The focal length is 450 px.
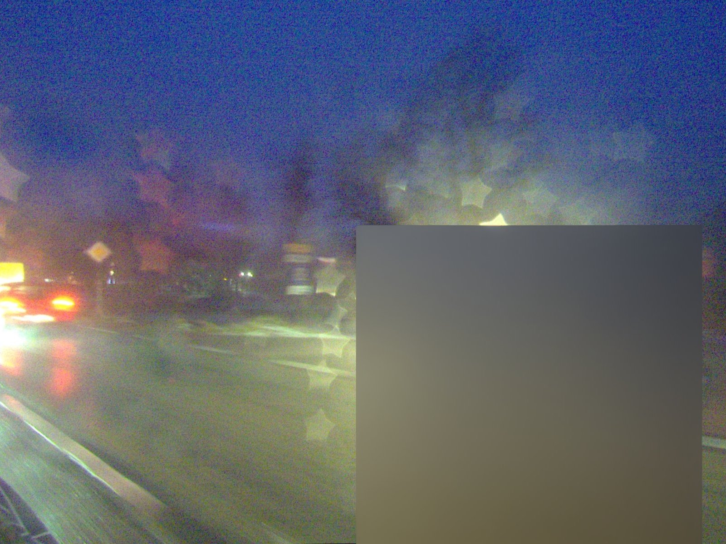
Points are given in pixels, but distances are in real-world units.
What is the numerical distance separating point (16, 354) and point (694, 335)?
2306cm

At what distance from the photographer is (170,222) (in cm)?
2728

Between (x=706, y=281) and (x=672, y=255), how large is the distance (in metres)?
1.74

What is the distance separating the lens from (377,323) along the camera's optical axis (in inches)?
621

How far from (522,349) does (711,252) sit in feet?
56.7

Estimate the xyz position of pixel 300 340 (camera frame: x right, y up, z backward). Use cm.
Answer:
(-159, -169, -1144)

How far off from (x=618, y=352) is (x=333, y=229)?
14055mm

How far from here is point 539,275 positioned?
10089mm

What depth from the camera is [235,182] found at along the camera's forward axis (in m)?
24.3

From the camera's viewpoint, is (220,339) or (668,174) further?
(668,174)

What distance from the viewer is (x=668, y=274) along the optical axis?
70.4 feet

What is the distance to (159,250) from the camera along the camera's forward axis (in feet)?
89.7

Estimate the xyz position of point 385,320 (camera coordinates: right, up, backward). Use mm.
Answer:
(770, -1643, -15836)

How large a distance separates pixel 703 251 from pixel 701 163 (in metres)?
3.84

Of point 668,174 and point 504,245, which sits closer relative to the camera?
point 668,174

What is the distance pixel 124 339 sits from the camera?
11.3m

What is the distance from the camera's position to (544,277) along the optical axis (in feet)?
33.6

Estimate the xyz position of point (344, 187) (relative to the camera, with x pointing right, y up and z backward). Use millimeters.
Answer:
(-839, 3760, -20766)

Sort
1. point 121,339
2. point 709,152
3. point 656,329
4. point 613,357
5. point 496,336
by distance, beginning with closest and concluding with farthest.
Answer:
point 496,336
point 613,357
point 121,339
point 709,152
point 656,329

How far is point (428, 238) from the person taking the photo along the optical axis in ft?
77.2

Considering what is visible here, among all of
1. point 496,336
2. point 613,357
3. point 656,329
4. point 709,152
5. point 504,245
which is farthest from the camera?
point 504,245

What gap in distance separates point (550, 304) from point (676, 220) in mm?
15684

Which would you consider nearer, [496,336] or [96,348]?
[496,336]
